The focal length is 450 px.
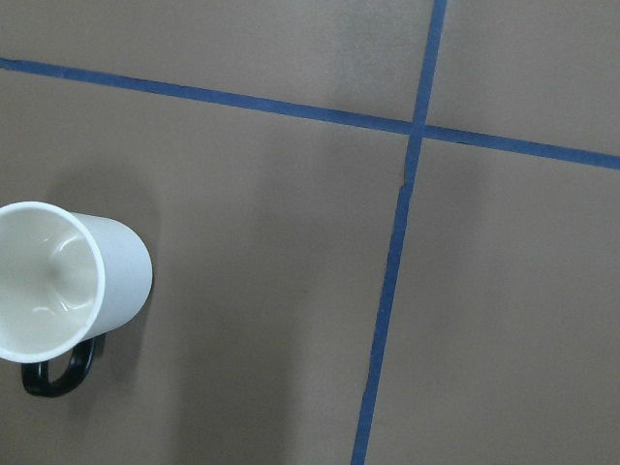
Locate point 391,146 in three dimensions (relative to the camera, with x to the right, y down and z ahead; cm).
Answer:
(6.2, -6.5, 34.7)

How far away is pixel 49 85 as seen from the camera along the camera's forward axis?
36.2cm

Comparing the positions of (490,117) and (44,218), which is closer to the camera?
(44,218)

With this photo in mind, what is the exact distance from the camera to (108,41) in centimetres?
36.1

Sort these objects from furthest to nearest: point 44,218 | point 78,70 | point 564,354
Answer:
point 78,70 > point 564,354 > point 44,218

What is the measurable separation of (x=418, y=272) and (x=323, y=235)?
0.256 feet

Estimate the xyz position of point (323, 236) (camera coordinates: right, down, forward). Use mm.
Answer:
(9, 5, 347)

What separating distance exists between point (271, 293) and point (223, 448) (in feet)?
0.410

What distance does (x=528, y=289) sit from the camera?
0.338 metres

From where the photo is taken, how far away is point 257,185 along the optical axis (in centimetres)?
35.1

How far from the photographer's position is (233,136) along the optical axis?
1.160ft

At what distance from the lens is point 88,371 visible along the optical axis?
1.106 ft

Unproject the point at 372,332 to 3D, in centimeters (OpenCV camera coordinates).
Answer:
(4.7, 7.8, 34.3)

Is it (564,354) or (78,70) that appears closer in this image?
(564,354)

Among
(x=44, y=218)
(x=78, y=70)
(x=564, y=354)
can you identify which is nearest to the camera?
(x=44, y=218)

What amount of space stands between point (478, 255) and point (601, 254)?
0.091 metres

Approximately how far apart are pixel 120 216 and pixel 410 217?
22.8cm

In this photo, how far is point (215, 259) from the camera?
0.351 m

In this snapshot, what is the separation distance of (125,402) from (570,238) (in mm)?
365

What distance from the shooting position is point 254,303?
34.8 cm

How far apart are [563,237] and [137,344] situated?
0.338m

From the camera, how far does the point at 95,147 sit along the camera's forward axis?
0.359m
